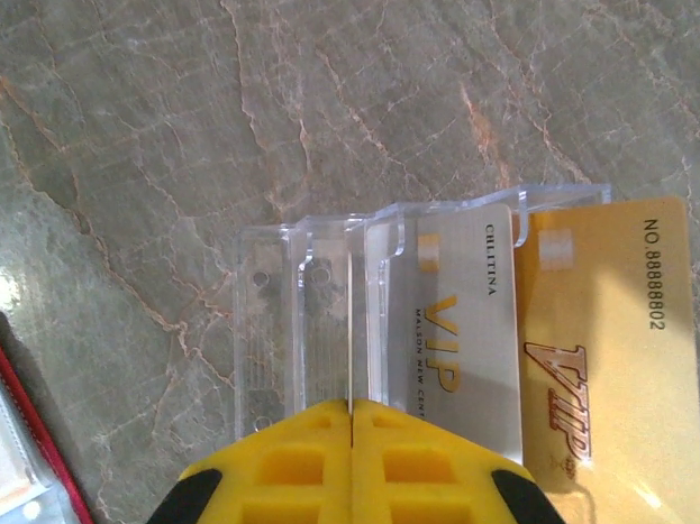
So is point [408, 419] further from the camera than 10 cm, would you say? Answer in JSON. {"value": false}
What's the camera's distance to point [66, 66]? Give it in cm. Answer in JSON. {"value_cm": 18.5}
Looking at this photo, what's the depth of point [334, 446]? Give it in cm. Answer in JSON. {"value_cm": 7.1}
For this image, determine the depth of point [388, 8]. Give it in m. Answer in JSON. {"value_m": 0.204}
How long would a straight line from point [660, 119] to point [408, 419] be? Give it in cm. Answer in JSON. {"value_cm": 22.6}
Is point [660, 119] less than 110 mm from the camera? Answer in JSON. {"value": false}
